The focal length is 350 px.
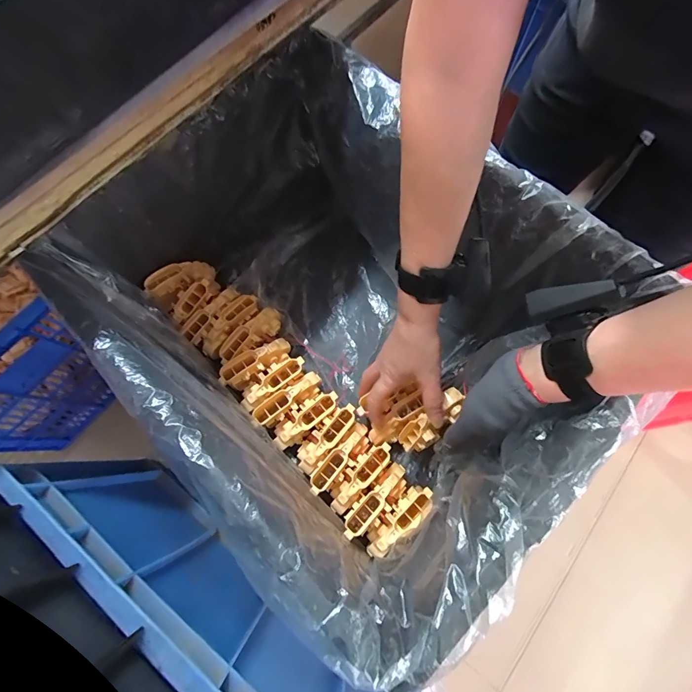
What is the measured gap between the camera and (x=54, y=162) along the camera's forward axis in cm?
28.3

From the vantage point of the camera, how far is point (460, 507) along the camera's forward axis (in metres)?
0.308

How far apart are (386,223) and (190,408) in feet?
1.056

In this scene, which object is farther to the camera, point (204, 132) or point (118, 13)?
point (204, 132)

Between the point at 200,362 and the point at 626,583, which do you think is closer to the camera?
the point at 200,362

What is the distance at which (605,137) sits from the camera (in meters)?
0.468

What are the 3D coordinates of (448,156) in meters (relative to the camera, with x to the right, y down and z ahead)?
(0.083, -0.151, 0.276)

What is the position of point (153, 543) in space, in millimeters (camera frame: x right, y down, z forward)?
(-207, 213, 394)

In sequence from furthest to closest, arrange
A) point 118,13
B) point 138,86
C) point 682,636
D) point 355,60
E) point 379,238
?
point 682,636 > point 379,238 > point 355,60 > point 138,86 > point 118,13

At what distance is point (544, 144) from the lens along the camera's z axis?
509mm

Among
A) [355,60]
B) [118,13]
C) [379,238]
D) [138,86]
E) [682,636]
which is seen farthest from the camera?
[682,636]

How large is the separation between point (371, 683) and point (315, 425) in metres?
0.261

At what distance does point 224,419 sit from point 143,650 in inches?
7.12

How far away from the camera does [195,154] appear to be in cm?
42.3

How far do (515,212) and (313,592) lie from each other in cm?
38.5

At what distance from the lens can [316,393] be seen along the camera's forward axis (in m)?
0.496

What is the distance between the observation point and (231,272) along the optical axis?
0.577m

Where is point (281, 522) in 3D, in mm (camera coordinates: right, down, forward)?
(-51, 141, 288)

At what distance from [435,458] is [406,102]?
1.329ft

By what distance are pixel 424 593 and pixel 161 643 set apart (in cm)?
19.9

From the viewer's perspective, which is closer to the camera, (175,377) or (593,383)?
(593,383)

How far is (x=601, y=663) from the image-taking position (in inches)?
30.11

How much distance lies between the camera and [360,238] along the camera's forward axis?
23.19 inches
